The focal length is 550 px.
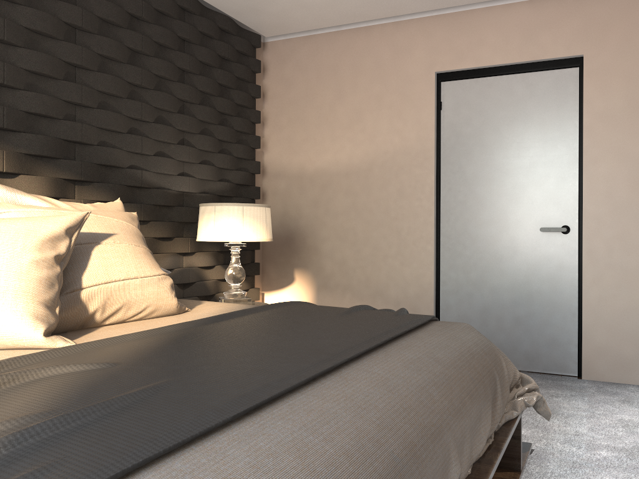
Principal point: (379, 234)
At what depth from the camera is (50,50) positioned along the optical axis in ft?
8.94

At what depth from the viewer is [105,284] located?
1.75 meters

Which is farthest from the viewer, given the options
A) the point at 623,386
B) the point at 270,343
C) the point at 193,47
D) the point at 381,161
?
the point at 381,161

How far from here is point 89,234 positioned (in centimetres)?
182

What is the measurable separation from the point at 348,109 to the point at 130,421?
11.6 ft

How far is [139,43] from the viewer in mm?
3204

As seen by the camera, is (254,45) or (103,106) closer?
(103,106)

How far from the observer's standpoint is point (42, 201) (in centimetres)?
208

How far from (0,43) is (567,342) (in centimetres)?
354

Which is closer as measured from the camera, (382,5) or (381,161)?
(382,5)

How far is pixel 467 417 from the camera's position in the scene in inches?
58.0

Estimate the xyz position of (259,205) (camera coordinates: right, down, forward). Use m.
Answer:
(-0.73, -0.17, 3.32)

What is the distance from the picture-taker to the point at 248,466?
0.85 meters

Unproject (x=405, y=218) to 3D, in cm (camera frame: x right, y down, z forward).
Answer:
(19, -11, 402)

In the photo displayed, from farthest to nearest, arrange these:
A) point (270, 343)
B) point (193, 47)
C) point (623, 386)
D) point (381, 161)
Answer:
point (381, 161) → point (193, 47) → point (623, 386) → point (270, 343)

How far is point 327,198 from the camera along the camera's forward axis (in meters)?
4.28

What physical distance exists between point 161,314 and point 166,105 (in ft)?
6.15

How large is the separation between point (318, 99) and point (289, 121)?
312 millimetres

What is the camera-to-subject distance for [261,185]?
4.50 m

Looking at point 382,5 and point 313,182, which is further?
point 313,182

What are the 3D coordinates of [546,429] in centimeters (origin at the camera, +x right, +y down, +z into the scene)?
(79, 93, 262)

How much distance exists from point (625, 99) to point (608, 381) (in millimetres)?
1778

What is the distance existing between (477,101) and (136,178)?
229 cm
